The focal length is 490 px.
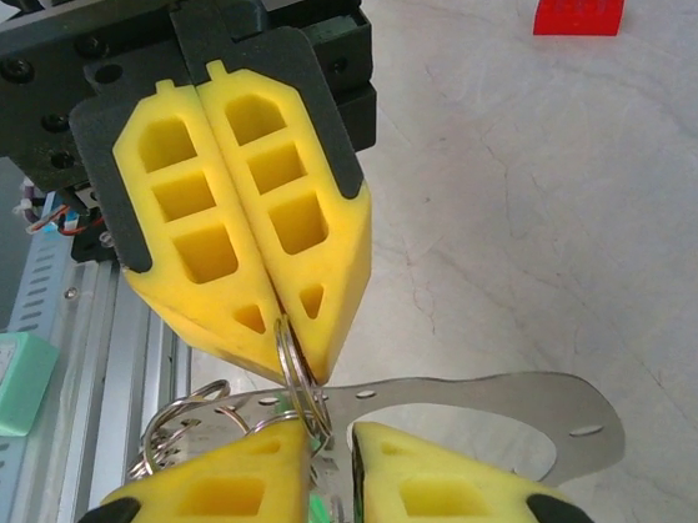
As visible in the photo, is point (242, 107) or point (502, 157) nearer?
point (242, 107)

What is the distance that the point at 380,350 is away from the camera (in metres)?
0.29

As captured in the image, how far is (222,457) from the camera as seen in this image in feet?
0.24

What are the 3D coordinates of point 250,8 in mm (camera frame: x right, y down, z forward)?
(-21, -55, 104)

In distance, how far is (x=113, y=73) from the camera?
0.11m

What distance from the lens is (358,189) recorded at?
0.10 metres

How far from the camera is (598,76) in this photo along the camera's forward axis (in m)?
0.38

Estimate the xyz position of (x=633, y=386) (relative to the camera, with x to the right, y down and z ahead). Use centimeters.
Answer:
(14.4, 6.3, 25.4)

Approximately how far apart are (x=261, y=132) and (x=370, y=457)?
0.07 m

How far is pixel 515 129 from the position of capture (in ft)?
1.21

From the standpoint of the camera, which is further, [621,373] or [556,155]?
[556,155]

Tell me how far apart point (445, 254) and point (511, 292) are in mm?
48

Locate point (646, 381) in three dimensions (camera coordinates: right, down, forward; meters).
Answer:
(0.150, 0.061, 0.254)

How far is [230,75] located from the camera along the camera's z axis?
99 mm

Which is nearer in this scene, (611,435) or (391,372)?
(611,435)

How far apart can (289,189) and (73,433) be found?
287 millimetres

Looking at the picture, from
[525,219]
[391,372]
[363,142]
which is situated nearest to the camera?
[363,142]

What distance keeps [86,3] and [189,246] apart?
2.46 inches

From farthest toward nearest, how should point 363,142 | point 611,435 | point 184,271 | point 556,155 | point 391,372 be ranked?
point 556,155 → point 391,372 → point 611,435 → point 363,142 → point 184,271

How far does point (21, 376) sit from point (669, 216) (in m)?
0.41

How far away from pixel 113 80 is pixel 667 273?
0.30m

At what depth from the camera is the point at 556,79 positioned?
0.39 meters

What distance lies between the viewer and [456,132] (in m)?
0.38
